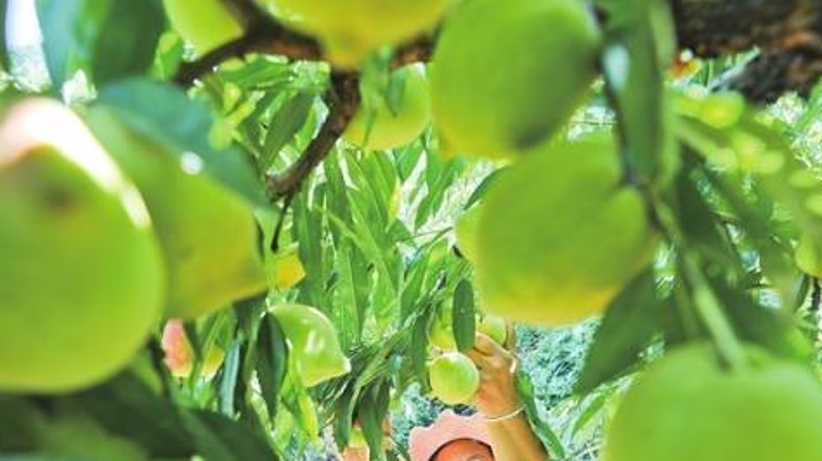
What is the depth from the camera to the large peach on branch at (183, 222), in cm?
30.9
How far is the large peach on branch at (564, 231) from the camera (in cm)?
32.2
